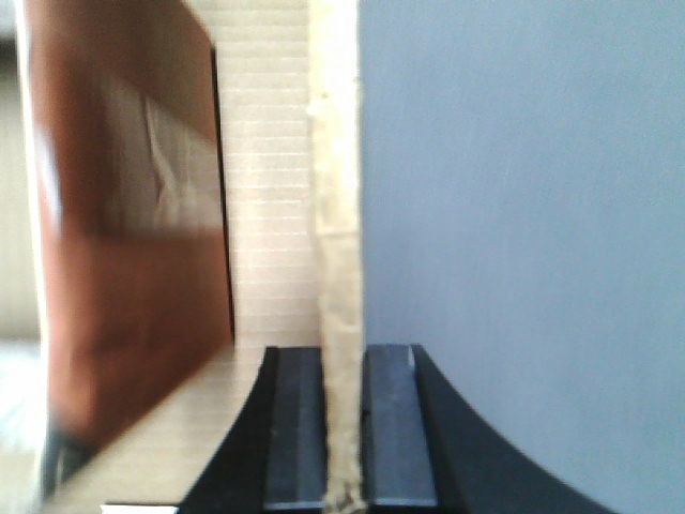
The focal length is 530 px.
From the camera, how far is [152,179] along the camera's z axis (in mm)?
184

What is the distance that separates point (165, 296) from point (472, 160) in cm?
31.4

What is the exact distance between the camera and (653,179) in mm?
446

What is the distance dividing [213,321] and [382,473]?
169 mm

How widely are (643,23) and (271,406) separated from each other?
495 millimetres

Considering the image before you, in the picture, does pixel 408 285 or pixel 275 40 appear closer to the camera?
pixel 275 40

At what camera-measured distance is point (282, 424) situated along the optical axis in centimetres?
8.9

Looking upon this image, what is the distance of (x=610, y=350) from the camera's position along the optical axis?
42.7 centimetres

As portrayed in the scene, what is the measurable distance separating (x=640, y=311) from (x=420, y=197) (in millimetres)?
202

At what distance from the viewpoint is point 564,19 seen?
0.450 meters

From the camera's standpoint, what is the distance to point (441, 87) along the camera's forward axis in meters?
0.438

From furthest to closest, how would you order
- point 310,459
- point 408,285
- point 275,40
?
point 408,285 → point 275,40 → point 310,459

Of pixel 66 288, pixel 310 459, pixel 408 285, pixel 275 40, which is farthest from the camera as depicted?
pixel 408 285

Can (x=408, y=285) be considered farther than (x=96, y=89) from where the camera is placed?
Yes

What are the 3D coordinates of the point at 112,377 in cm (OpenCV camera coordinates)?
(-6.4, 3.9, 14.7)

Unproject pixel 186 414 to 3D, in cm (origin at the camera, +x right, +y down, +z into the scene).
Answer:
(-7.9, 8.9, 26.6)

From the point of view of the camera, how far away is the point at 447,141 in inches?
17.17

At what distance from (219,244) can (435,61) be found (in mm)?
273

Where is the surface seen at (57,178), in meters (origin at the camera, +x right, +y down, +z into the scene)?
(-0.071, -0.015, 0.130)

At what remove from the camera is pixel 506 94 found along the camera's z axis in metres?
0.444

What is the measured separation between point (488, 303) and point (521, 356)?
0.161 ft

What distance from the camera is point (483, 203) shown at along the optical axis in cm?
43.6
